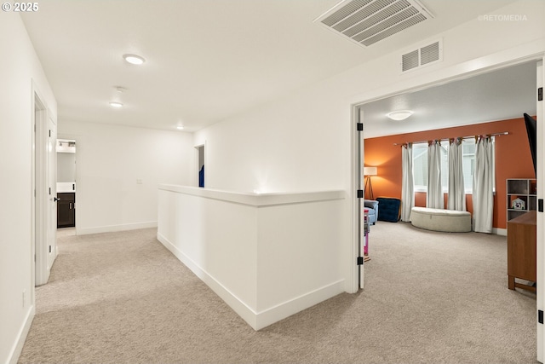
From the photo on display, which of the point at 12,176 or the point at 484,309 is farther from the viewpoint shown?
the point at 484,309

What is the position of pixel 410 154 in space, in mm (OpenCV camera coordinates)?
(3683, -730, 7199)

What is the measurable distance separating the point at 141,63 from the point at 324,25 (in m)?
1.90

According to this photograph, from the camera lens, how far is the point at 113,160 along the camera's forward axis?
19.6 feet

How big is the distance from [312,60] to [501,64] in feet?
4.96

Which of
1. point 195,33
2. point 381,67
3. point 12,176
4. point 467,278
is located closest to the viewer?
point 12,176

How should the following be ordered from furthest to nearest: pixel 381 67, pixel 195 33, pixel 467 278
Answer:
pixel 467 278 > pixel 381 67 > pixel 195 33

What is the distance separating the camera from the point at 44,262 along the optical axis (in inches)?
122

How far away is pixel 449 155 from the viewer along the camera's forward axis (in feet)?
21.2

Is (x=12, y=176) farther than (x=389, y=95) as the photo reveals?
No

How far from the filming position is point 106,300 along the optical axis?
2.68m

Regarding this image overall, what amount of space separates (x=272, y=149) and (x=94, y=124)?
4.23m

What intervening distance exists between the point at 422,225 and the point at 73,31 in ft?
23.0

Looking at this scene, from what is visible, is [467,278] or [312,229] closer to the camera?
[312,229]

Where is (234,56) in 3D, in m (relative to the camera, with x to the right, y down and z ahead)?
(-0.37, -1.23, 2.65)

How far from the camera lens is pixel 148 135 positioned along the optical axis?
21.1 feet

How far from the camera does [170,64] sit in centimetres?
282

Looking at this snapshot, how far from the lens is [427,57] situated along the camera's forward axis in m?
2.28

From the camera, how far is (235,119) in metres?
5.12

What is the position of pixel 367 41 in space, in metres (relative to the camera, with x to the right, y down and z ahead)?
(0.81, -1.20, 2.30)

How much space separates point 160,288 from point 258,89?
271 cm

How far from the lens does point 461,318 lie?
7.77 ft

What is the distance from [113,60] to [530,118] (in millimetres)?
3825
